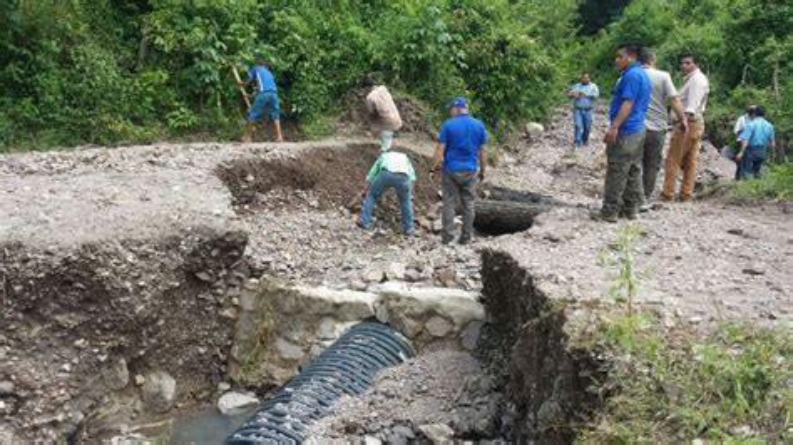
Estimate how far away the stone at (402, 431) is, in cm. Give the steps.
Edges: (394, 427), (414, 436)
Real size ≈ 18.0 cm
Size in pixels = sqrt((414 - 394)^2 + (436 - 427)^2) = 22 px
Focal length ≈ 770 px
Depth = focal length * real size / size in pixels = 770 * 18.0 / 22 = 630.0 cm
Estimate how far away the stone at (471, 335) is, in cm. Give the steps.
Edges: (477, 320), (467, 350)
Real size ≈ 31.4 cm
Size in pixels = sqrt((477 - 467)^2 + (350 - 320)^2) = 32 px
Depth = focal length * real size / size in pixels = 770 * 31.4 / 32 = 755.6 cm
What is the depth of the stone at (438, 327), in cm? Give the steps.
Edges: (424, 326), (452, 326)
Real size ≈ 29.1 cm
Size in pixels = 452 - 424 = 28 px
Depth = focal length * real size / size in pixels = 770 * 29.1 / 28 = 800.2 cm
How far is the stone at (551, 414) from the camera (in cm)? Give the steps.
Edges: (549, 398), (549, 427)
Real size ≈ 18.7 cm
Size in pixels = 427 - 398 = 29 px
Depth = focal length * real size / size in pixels = 770 * 18.7 / 29 = 496.5 cm
